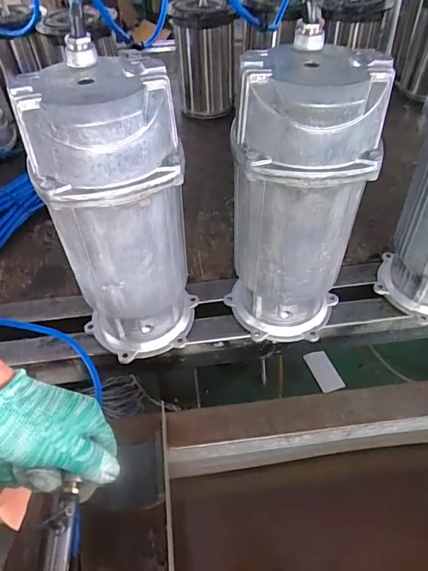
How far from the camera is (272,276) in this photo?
0.442 metres

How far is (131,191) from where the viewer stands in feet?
1.114

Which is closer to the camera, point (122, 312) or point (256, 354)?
point (122, 312)

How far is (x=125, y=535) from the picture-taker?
38.3 centimetres

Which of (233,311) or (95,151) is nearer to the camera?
(95,151)

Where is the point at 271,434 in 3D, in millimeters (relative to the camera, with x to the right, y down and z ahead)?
(60, 156, 445)

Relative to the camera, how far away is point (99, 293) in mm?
432

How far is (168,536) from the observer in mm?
378

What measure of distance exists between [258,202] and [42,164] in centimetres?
18.7

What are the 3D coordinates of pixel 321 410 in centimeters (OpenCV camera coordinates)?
(11.6, 13.6, 46.2)

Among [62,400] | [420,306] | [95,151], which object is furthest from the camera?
[420,306]

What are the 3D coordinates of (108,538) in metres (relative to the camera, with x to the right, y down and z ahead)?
(-0.095, 0.228, 0.383)

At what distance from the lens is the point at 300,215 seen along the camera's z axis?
38.0 centimetres

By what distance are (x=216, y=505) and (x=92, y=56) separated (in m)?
0.533

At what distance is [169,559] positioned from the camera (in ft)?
1.205

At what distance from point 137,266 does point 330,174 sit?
189mm

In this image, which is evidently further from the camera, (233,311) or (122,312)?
(233,311)

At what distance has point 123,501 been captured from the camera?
0.396 metres

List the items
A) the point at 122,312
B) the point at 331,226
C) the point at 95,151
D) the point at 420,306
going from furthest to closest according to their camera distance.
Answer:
1. the point at 420,306
2. the point at 122,312
3. the point at 331,226
4. the point at 95,151

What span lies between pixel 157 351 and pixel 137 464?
129 millimetres

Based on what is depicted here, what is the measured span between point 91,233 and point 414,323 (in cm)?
41.3

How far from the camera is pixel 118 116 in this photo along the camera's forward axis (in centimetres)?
30.6

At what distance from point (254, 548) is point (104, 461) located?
0.304m
